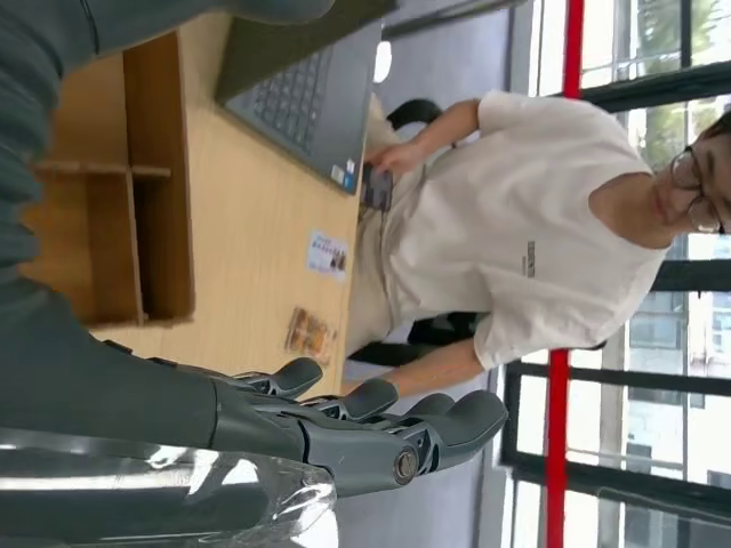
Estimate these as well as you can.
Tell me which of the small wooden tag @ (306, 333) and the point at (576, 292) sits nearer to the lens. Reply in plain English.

Weighing the small wooden tag @ (306, 333) against the point at (576, 292) for camera distance, the nearer is the small wooden tag @ (306, 333).

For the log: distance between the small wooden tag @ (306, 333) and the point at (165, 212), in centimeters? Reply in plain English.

The straight-line distance between the small wooden tag @ (306, 333) and the point at (165, 212) is 31.7 centimeters.

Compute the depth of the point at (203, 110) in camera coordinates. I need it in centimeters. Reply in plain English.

In this image, the depth of the point at (203, 110) is roughly 48.0 centimeters.

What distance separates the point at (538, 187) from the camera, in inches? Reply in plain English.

The depth of the point at (538, 187) is 35.4 inches.

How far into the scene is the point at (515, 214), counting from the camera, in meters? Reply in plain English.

The distance between the lens and the point at (515, 214) is 0.920 meters.

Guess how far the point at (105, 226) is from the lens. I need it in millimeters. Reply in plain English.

The range from the camera to the point at (105, 226) is 329 millimeters.

